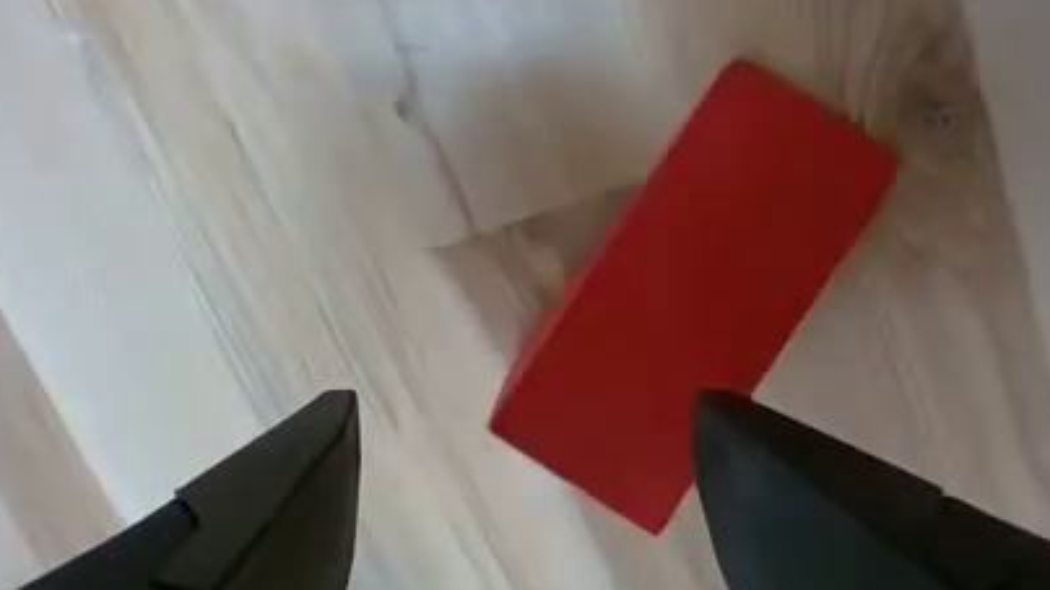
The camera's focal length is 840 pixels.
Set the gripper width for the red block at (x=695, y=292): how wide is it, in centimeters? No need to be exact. 3 cm
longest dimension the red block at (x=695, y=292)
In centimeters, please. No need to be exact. 6 cm
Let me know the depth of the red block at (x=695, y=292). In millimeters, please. 118 mm
